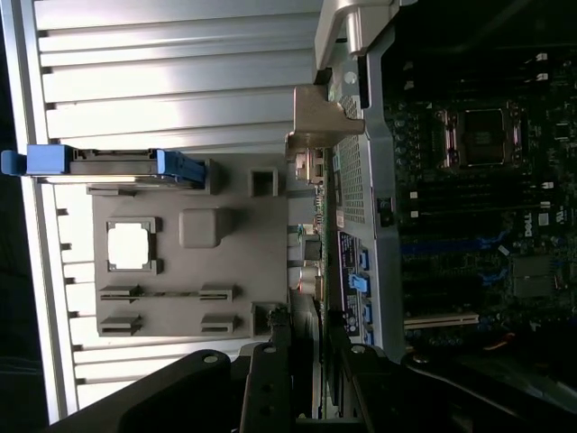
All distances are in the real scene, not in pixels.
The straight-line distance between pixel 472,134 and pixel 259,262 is 10.8 in.
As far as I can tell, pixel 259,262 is 15.9 in from the camera.
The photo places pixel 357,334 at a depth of 15.6 in.
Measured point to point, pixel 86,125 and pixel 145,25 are 5.2 in apart.
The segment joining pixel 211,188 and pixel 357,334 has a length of 8.9 in.
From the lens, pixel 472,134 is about 15.1 in away.
